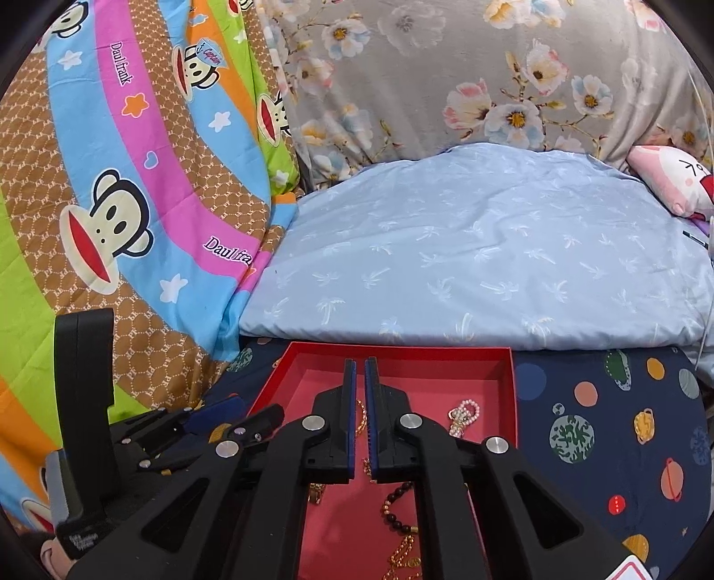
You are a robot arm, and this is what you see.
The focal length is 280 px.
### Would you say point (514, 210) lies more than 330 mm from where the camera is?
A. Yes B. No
A.

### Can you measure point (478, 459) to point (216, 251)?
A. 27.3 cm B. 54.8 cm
B.

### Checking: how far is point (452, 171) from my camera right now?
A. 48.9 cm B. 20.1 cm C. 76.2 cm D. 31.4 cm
C.

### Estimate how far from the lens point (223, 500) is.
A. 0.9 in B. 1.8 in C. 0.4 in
B.

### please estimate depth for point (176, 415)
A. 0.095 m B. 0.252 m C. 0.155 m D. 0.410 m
C.

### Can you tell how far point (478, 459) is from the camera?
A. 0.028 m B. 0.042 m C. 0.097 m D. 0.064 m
D.

